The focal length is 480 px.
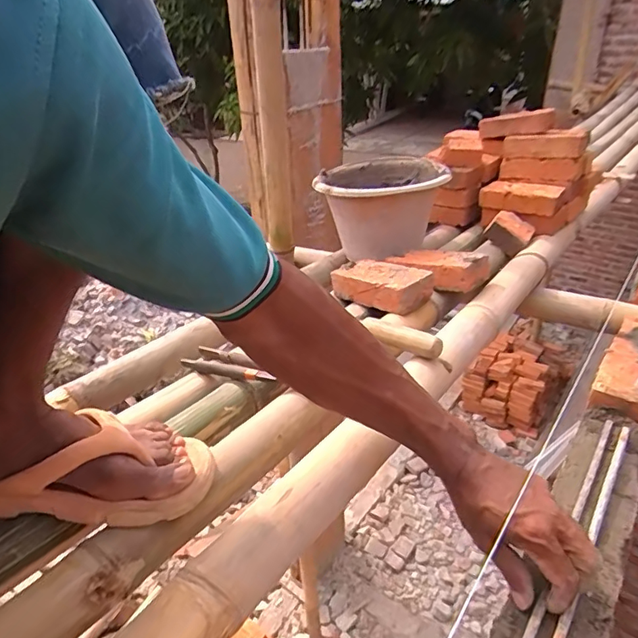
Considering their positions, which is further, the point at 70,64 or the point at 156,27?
the point at 156,27

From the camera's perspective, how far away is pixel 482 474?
16.72 inches

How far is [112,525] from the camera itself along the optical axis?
420 mm

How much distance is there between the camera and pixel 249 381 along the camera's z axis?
0.61 meters

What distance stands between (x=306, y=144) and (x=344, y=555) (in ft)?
6.76

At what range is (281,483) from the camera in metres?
0.45

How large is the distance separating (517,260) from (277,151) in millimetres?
552

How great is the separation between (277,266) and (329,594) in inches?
94.91

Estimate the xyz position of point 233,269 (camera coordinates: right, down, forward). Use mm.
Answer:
(-55, -32, 313)

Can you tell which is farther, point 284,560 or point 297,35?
point 297,35

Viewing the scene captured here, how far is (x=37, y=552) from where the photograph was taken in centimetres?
43.4

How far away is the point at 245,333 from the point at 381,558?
2518 millimetres

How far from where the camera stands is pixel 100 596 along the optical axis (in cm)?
39.0

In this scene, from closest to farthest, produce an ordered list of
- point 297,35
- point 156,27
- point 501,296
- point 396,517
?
point 156,27
point 501,296
point 297,35
point 396,517

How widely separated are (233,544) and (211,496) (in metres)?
0.08

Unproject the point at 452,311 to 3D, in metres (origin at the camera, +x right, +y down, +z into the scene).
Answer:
(0.208, -0.012, 0.757)

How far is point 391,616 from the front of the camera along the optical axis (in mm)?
2279

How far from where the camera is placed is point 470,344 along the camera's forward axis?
2.211ft

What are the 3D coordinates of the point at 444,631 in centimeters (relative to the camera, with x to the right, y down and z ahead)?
(57.4, 142.2, 220.5)

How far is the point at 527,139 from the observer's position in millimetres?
1035

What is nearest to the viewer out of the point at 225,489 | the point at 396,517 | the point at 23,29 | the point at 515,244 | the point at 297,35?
the point at 23,29

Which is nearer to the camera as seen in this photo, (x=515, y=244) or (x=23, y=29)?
(x=23, y=29)

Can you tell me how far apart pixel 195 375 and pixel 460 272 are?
0.43 meters
